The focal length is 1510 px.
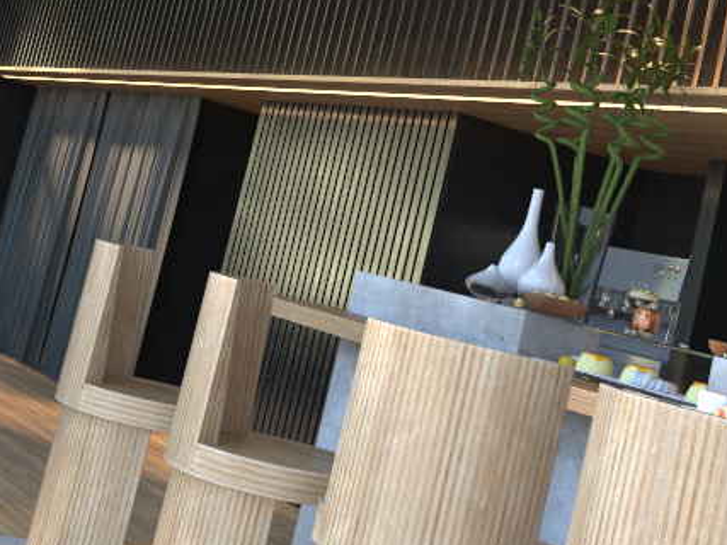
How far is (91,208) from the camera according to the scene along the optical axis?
34.8 ft

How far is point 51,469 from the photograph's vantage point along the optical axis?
4550 millimetres

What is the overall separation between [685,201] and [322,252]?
188cm

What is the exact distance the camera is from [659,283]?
679 cm

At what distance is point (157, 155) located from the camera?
9.80 m

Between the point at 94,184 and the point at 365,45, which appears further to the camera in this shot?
the point at 94,184

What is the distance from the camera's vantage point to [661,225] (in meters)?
7.59

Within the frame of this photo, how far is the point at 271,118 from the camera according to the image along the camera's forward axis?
873 cm

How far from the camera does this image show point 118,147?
34.3 ft

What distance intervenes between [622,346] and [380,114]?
3.68 m

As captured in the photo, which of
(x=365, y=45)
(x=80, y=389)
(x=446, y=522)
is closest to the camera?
(x=446, y=522)

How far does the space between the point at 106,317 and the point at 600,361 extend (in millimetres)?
1423

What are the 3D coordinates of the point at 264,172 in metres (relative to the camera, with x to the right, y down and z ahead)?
(-0.56, -0.57, 8.67)

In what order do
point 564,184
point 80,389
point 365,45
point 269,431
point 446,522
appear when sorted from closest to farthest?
point 446,522 < point 80,389 < point 365,45 < point 564,184 < point 269,431

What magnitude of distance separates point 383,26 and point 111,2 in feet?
11.6

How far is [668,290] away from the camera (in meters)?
6.73

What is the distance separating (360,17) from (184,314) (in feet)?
11.0

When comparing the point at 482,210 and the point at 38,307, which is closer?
the point at 482,210

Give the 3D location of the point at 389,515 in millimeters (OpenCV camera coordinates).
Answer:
(54, 478, 3104)

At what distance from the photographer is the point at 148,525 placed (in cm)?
640

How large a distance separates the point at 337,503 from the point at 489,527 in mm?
330

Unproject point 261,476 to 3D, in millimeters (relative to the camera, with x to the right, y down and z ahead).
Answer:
(-239, 476, 3700)

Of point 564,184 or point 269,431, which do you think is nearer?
point 564,184
